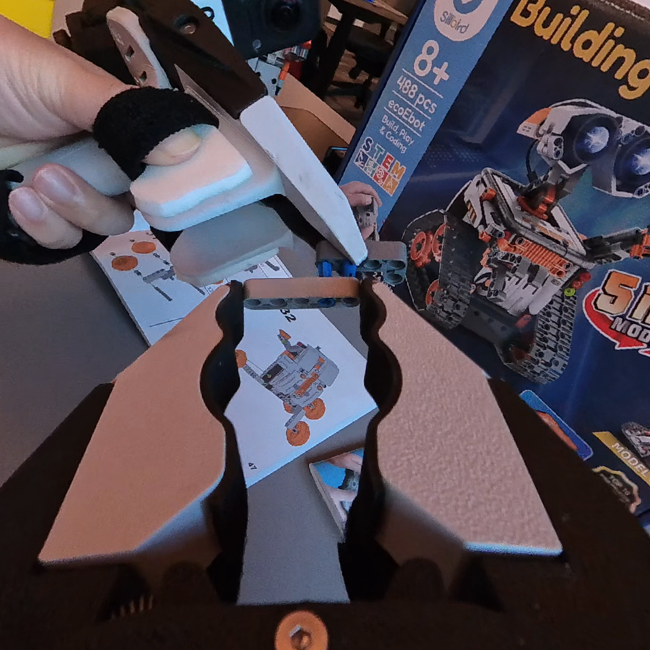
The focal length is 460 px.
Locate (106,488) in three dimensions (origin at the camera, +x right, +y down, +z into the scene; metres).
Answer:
(-0.034, 0.026, 0.071)

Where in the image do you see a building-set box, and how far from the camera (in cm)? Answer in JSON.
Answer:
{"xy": [619, 221], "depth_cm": 25.2}

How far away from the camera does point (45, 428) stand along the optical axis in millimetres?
189

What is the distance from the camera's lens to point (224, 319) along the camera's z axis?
0.115m

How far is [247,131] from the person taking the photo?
0.495 feet

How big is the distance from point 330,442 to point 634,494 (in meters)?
0.185

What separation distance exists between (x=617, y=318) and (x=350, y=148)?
0.227 metres

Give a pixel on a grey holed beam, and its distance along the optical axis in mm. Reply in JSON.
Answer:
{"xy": [299, 302], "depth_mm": 153}

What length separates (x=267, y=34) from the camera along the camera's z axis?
233mm

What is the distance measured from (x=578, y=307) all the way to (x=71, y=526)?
0.283 metres

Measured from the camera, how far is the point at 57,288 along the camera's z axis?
24.2 cm

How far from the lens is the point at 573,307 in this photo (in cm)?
27.7

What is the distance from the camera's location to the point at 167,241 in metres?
0.194

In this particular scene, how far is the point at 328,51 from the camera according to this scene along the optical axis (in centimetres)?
233.5

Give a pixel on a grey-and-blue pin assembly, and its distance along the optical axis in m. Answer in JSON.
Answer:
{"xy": [360, 259], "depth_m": 0.151}

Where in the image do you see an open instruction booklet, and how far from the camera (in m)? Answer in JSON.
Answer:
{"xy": [283, 374], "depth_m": 0.266}

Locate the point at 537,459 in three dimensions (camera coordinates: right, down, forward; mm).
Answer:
(35, 22, 77)
